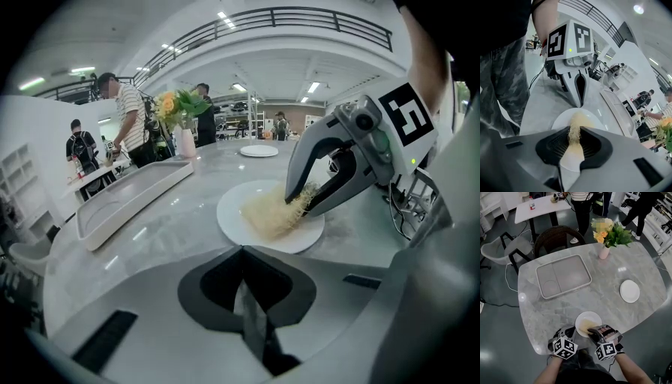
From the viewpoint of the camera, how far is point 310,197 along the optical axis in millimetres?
115

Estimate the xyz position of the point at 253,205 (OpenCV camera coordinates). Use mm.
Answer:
(15, 18, 145)

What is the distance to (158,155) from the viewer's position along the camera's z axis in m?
1.082

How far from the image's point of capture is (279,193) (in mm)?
136

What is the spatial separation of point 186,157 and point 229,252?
496mm

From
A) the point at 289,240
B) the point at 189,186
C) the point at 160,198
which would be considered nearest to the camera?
the point at 289,240

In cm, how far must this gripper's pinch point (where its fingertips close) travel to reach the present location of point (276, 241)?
3.2

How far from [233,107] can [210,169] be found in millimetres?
2622

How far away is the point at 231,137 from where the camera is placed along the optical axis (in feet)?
8.575

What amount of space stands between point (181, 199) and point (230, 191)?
0.099m

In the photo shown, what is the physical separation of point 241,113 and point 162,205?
260.2 centimetres

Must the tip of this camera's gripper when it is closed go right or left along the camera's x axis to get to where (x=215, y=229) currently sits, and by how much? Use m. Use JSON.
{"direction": "left", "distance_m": 0.042}

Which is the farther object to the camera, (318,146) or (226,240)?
(226,240)

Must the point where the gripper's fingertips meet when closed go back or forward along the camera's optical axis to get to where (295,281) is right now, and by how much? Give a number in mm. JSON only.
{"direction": "back", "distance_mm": 64}

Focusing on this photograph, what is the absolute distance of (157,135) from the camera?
3.194ft

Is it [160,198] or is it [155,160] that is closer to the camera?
[160,198]

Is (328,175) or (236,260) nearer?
(236,260)

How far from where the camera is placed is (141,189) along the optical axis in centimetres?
23.1

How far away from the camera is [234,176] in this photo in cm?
27.8

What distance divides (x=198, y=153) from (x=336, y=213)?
0.572 meters

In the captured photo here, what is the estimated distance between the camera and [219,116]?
7.751 feet

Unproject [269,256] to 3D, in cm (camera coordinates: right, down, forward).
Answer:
(2.3, 5.2, 8.2)

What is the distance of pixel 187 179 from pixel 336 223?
32.6 cm

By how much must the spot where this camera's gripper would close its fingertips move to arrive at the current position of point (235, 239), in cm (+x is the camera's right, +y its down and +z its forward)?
(-1.4, 0.2, 1.4)

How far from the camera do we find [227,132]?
260.0 centimetres

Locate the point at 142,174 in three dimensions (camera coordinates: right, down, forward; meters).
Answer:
(-0.336, -0.057, 0.311)

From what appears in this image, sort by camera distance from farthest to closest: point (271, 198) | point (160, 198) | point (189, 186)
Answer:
point (189, 186) > point (160, 198) > point (271, 198)
